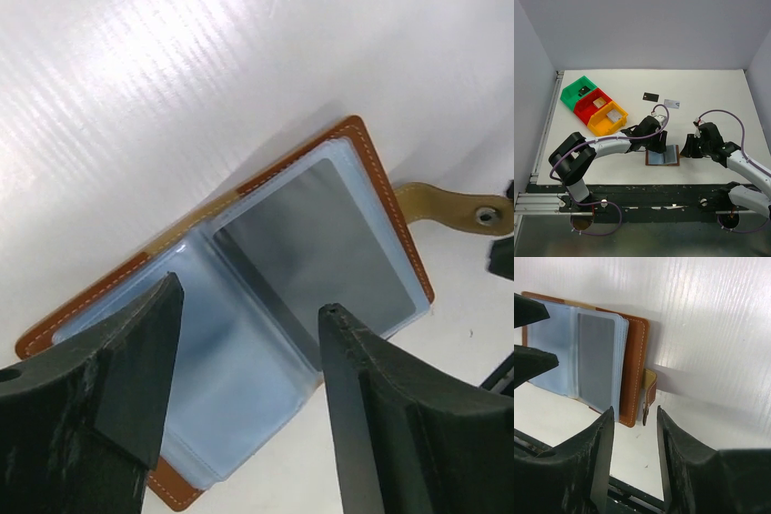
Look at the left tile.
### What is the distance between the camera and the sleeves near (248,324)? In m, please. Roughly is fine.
0.18 m

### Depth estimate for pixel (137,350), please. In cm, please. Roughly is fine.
10 cm

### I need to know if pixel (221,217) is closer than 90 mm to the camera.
no

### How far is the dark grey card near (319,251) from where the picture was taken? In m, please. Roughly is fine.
0.18 m

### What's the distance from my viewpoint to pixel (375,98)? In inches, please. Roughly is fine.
8 in

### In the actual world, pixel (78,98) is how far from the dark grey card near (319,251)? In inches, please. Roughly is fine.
4 in

